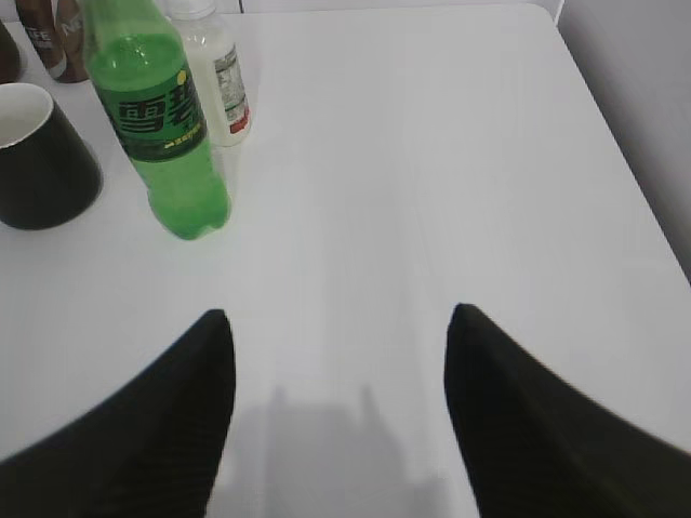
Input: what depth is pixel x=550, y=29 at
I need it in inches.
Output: Roughly 22.4 in.
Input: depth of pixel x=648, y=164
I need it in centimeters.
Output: The camera is 48.4 cm from pixel x=648, y=164.
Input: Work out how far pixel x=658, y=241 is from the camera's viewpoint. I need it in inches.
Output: Pixel x=658, y=241 sits about 15.8 in away.
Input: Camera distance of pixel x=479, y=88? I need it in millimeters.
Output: Maybe 517 mm.
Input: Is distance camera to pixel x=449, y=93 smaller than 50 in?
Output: yes
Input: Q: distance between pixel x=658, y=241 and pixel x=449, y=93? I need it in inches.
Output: Straight line: 9.1 in.
